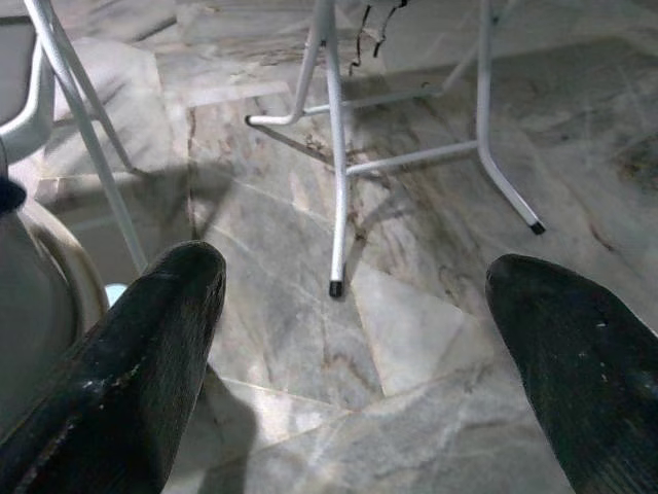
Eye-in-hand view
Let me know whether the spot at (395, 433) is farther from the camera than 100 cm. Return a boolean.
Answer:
false
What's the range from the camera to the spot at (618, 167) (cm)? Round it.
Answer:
109
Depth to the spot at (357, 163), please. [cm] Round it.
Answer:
105
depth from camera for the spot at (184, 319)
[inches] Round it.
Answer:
3
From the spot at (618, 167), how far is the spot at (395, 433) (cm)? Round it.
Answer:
93
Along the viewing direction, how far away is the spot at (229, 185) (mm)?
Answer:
984
